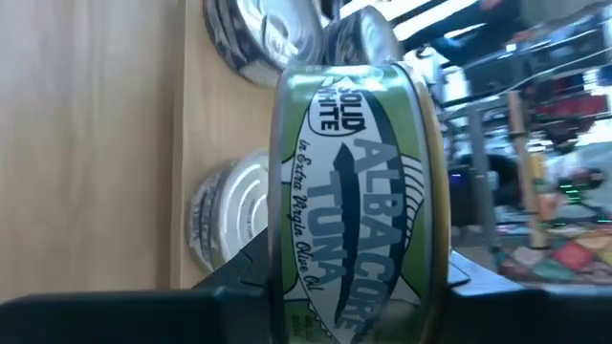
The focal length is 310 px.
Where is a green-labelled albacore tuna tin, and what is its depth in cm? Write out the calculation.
Pixel: (360, 208)
Edge pixels: (269, 203), (448, 203)
Span in the image = 448 - 269 = 179 px
Physical span ~ 3.9 cm
Distance = focal length * physical span / span in the image = 310 * 3.9 / 179 = 6.8 cm
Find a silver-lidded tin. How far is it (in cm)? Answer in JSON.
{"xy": [264, 32], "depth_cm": 18.8}
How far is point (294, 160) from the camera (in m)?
0.07
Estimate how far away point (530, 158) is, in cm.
254.7
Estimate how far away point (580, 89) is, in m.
2.83
